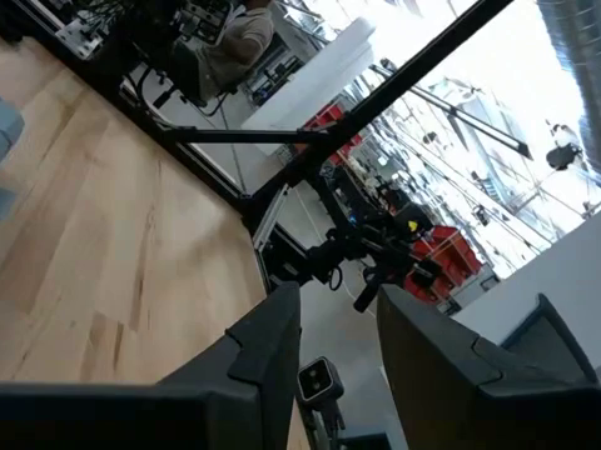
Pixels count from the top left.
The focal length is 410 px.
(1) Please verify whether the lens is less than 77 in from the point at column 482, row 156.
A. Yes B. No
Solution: B
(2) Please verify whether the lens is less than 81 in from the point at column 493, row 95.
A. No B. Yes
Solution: A
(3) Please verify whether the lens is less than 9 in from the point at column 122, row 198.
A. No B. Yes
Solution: A
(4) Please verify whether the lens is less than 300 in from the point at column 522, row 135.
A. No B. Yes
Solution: B
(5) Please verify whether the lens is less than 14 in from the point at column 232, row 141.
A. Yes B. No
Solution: B
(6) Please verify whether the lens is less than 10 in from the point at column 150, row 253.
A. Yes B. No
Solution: B
